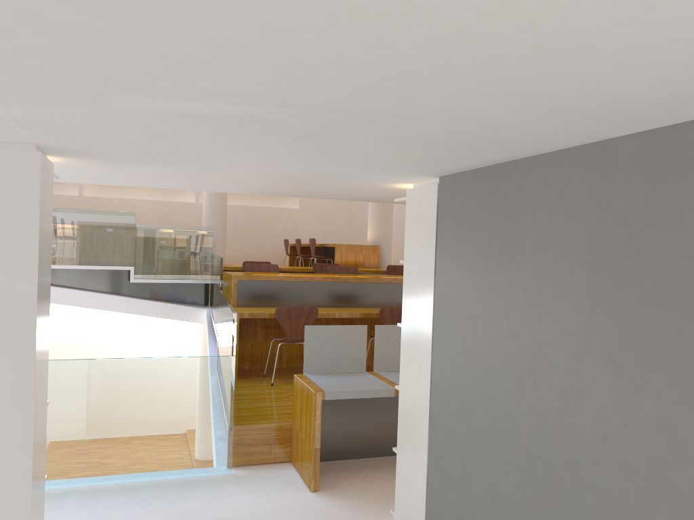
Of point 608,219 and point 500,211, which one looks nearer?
point 608,219

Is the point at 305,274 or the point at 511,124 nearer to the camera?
the point at 511,124

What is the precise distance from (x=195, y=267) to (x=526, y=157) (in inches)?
286

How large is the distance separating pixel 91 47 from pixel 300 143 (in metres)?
0.98

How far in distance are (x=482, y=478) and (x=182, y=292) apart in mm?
7280

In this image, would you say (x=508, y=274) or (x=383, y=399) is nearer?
(x=508, y=274)

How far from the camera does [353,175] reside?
2.83 metres

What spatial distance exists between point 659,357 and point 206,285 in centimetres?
810

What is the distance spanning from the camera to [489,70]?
1.15m

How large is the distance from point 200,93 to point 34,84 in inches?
14.7

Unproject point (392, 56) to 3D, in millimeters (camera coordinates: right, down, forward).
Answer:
(82, -367, 1084)

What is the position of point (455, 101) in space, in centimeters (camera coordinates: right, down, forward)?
(25, -37, 139)

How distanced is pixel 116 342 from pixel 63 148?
34.7ft

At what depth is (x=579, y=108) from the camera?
1413 millimetres

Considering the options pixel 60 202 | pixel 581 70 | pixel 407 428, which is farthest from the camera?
pixel 60 202

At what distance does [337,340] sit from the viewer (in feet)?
13.8

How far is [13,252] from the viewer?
2.21m

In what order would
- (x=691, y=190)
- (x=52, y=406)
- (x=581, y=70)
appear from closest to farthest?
(x=581, y=70) < (x=691, y=190) < (x=52, y=406)

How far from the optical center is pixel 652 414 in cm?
157

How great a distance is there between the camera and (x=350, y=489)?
3708 mm

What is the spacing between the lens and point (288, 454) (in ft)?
13.5

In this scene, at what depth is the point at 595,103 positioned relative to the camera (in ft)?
4.46

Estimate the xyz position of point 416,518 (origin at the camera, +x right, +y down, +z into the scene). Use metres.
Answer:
(0.33, 1.24, 2.88)
